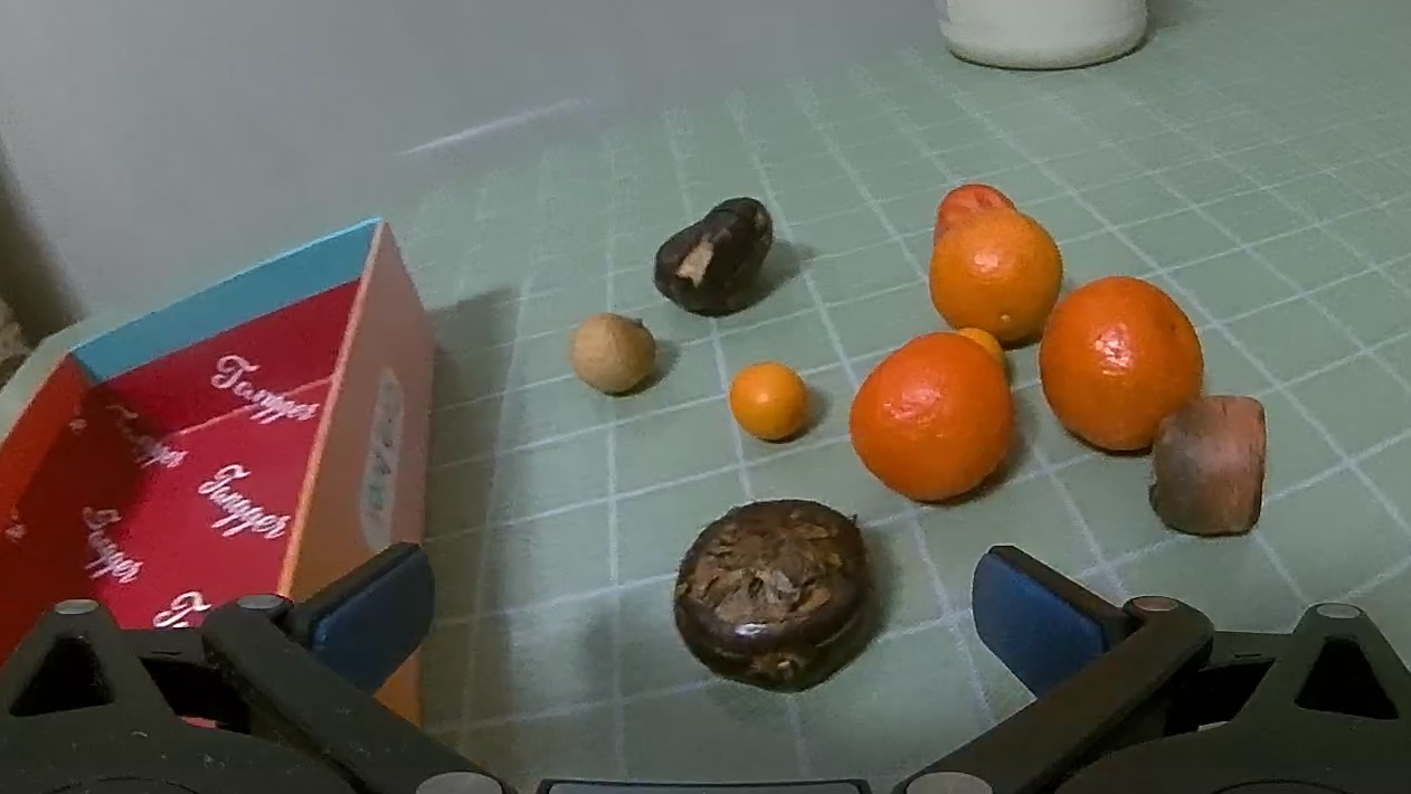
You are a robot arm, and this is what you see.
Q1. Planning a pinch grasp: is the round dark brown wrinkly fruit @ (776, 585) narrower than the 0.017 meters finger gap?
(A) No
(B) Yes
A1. A

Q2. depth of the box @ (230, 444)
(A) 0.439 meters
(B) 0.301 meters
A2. B

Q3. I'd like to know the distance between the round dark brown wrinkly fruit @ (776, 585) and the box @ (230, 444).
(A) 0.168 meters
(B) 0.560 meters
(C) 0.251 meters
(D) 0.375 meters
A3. C

